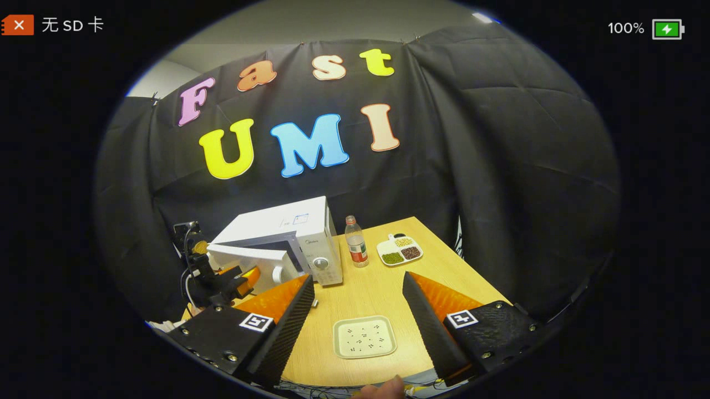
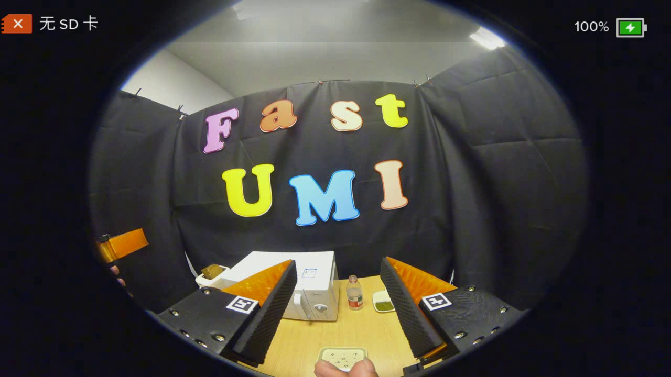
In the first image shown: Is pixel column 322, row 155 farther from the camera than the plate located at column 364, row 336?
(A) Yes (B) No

(A)

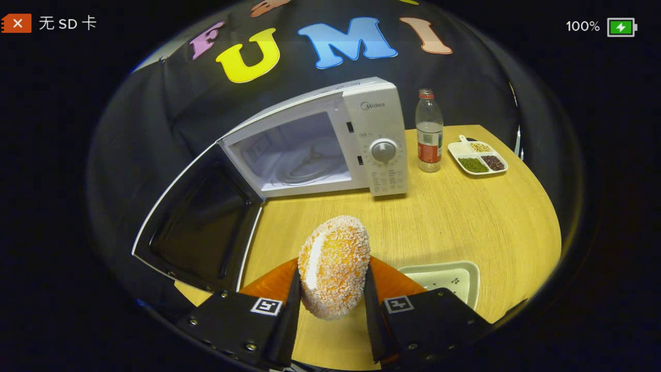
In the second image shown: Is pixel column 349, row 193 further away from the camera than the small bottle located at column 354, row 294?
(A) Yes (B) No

(A)

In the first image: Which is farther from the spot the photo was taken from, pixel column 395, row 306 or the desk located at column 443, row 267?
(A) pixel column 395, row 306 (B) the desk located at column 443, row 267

(B)

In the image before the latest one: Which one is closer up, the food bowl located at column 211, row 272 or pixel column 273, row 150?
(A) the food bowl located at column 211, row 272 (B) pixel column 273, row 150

(A)

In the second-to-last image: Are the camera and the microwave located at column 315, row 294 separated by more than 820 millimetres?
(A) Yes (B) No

(B)

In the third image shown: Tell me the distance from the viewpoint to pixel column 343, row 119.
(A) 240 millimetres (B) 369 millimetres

(A)

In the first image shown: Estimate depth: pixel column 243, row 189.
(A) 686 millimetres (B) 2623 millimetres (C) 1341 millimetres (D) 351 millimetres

(A)

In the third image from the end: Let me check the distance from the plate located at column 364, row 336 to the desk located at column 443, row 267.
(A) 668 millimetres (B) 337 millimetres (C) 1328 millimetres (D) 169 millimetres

(B)

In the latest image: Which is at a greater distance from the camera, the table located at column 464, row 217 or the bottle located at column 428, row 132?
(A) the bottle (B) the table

(A)

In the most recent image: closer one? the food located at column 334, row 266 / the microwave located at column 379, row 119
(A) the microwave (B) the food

(B)

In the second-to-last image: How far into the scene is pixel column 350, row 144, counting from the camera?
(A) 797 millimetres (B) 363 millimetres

(A)

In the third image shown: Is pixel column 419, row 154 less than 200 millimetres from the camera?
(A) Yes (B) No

(B)

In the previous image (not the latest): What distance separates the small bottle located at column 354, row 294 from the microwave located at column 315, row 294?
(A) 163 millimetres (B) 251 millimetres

(A)

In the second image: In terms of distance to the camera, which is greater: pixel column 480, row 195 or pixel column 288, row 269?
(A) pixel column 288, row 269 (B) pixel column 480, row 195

(B)

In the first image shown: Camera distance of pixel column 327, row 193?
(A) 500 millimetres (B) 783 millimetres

(B)

